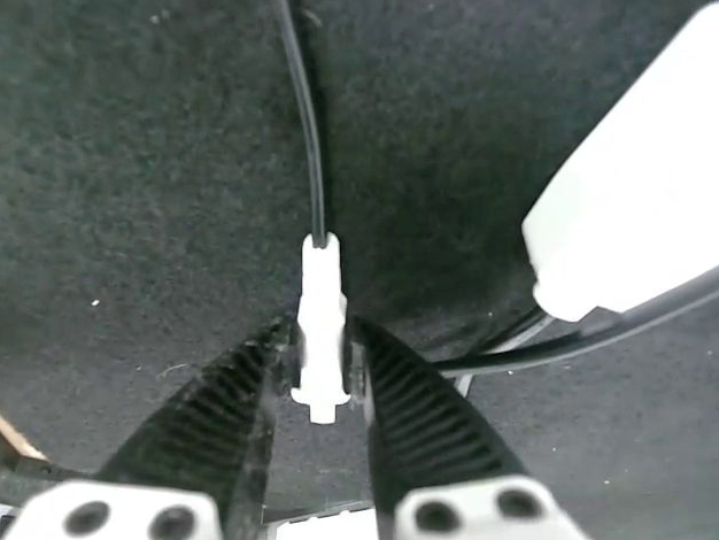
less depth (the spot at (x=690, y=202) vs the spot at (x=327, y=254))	the spot at (x=690, y=202)
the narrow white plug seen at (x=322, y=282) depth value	11.2 cm
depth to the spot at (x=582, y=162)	9.4 cm
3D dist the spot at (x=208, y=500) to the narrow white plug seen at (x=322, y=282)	4.9 cm
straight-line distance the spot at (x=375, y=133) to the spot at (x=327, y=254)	2.9 cm
